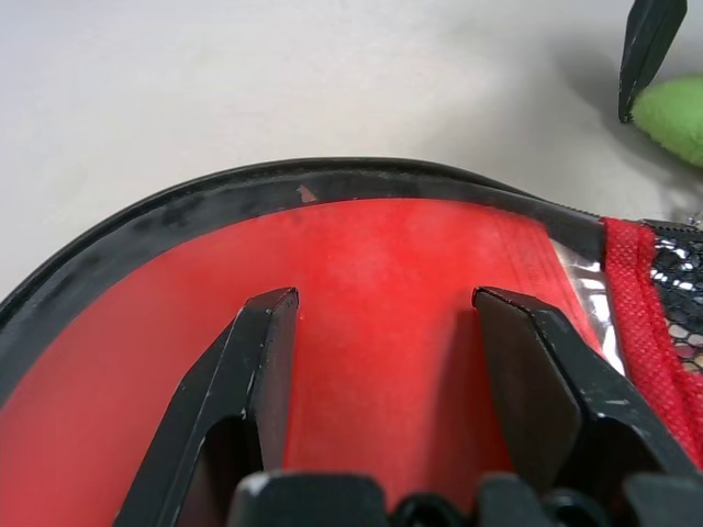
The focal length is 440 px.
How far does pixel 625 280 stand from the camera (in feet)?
0.361

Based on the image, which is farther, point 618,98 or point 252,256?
point 618,98

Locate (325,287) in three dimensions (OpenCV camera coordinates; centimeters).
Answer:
(-0.7, 0.6, 11.2)

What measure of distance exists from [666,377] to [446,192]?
7.1 cm

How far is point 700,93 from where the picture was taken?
6.01 inches

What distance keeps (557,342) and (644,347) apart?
42 mm

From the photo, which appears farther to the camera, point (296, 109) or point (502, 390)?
point (296, 109)

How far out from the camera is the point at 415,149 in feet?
0.539

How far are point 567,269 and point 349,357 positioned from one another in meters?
0.063

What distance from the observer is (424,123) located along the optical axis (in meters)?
0.174

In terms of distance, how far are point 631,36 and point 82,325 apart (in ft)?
0.674

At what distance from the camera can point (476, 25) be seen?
0.705ft

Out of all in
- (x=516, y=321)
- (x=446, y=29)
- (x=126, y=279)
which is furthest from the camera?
(x=446, y=29)

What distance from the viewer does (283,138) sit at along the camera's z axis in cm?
17.1

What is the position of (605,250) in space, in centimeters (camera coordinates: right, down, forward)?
(6.8, -0.4, 11.5)

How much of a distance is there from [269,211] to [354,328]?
0.045 m

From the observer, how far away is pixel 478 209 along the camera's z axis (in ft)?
0.418

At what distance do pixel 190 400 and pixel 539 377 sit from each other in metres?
0.055

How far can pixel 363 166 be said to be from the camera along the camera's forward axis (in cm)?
13.3

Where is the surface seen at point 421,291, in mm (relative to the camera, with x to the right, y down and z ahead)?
(18, 7, 111)

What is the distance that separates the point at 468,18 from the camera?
0.219 m

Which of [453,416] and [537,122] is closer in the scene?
[453,416]

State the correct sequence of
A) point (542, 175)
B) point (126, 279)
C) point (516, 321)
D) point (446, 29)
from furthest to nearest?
point (446, 29) > point (542, 175) > point (126, 279) > point (516, 321)
